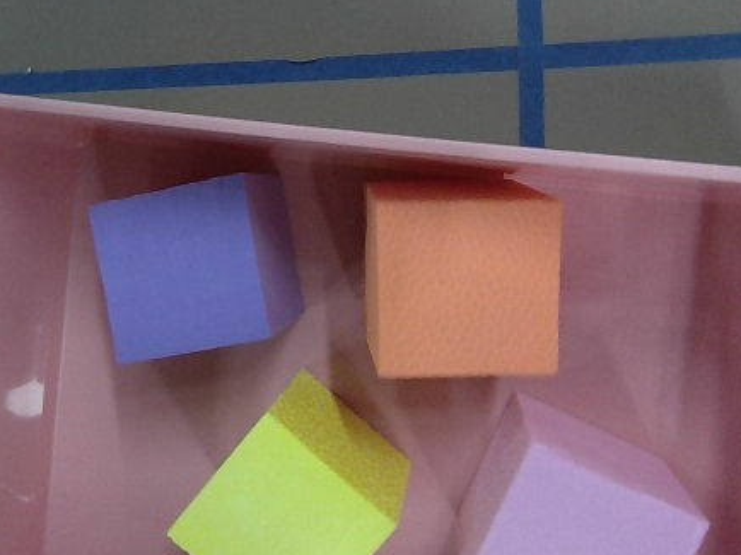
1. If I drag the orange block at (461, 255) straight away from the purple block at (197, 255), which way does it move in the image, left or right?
right
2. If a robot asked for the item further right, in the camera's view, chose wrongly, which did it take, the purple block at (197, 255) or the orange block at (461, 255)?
the purple block
